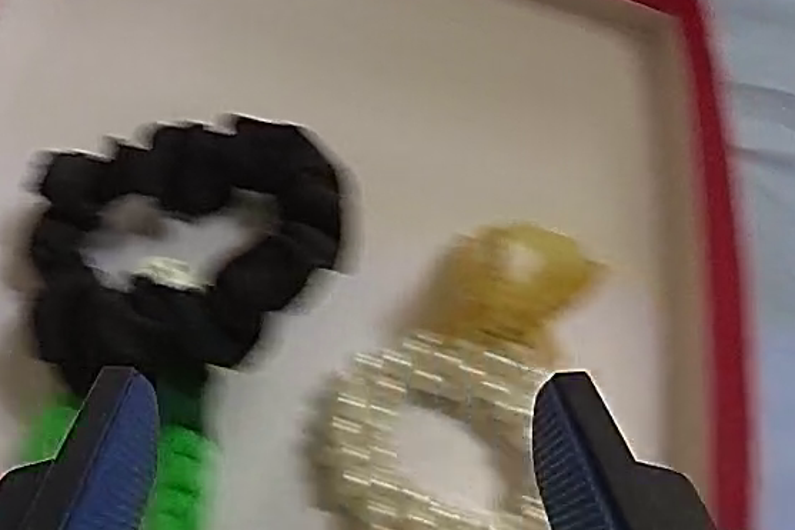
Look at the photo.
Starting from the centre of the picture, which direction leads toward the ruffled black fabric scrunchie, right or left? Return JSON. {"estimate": "left"}
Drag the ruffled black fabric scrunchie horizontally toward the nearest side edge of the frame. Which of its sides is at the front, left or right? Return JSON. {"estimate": "left"}
